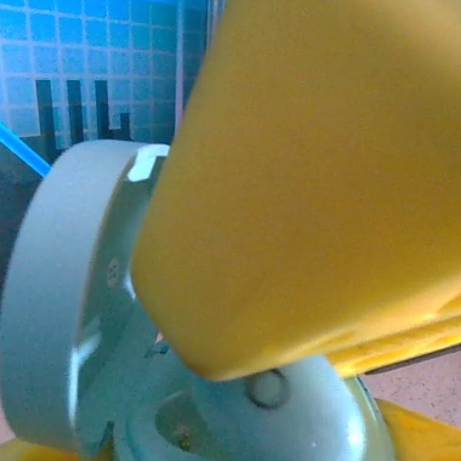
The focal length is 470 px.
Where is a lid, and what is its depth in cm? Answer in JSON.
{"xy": [75, 329], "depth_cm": 4.5}
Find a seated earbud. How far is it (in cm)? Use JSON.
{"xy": [289, 422], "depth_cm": 4.7}
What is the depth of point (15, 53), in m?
0.54
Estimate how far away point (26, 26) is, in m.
0.54
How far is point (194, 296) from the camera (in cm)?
4.1
